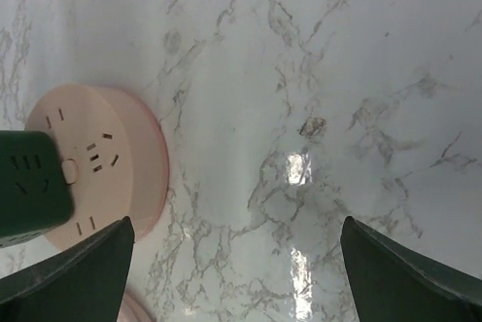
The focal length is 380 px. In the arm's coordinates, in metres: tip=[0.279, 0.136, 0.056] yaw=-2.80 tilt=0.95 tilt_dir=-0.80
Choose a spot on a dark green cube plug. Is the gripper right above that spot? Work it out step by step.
Dark green cube plug: pixel (0, 189)
Going straight down, the gripper lands at: (282, 215)
Error right in the image ≈ -0.122 m
Error up in the image ≈ 0.013 m
Image right, in the arm's axes = (cos(yaw), sin(yaw)) = (cos(-2.80), sin(-2.80)) = (-0.942, -0.335)
Image up, in the arm's axes = (-sin(yaw), cos(yaw)) = (0.335, -0.942)
Move = error right × image right + error up × image up = -0.122 × (-0.942, -0.335) + 0.013 × (0.335, -0.942) = (0.119, 0.029) m
Goal = tip + move = (0.279, 0.136) + (0.119, 0.029) = (0.398, 0.165) m
Length of the move = √(0.119² + 0.029²) = 0.122 m
Lined up (within 0.02 m)? 0.122 ≥ 0.02, so no
